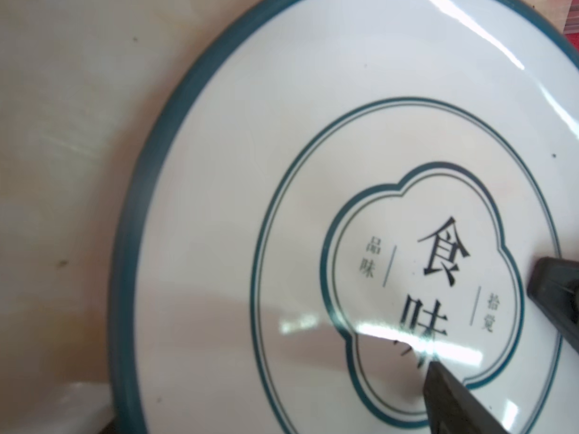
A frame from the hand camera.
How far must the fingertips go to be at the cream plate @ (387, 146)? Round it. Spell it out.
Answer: seven centimetres
